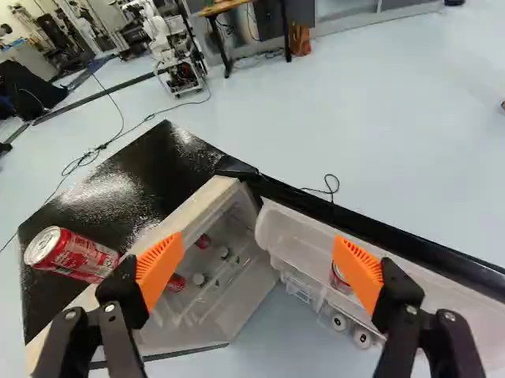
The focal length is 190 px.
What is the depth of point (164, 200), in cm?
38.1
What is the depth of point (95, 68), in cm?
492.4
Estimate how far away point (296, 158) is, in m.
1.500
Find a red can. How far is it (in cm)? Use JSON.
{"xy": [77, 255], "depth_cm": 25.4}
